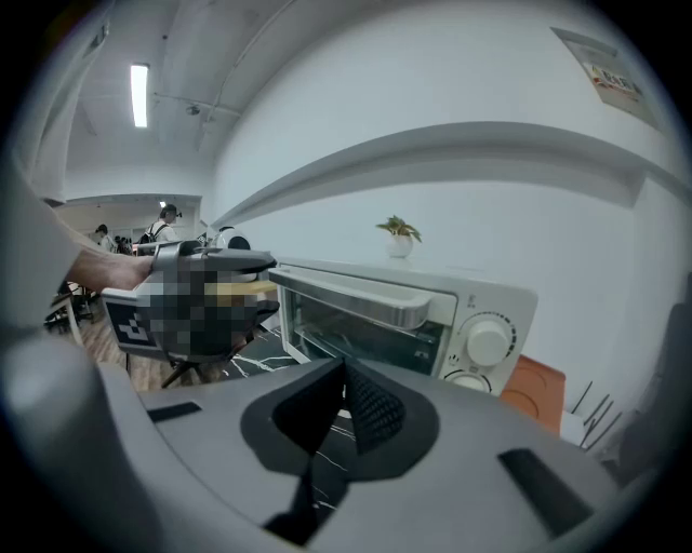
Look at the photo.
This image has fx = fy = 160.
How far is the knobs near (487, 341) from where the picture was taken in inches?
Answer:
4.2
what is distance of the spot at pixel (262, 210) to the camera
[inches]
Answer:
56.0
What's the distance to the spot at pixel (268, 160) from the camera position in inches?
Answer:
41.1
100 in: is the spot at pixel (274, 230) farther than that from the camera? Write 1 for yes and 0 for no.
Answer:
0
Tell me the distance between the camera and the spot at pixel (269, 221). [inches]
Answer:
53.3
